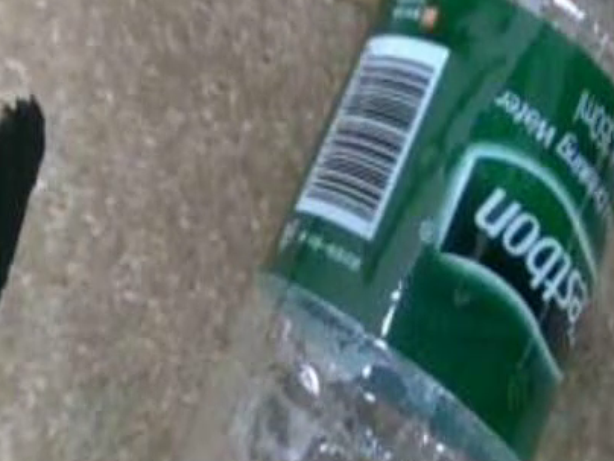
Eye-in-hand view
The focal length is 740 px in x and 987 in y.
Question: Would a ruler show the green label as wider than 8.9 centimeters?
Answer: No.

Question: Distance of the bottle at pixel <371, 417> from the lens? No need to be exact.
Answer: It's about 13 centimeters away.

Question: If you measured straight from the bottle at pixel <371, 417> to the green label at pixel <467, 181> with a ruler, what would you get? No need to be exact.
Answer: Approximately 4 centimeters.

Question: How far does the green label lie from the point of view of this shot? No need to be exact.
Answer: Roughly 13 centimeters.

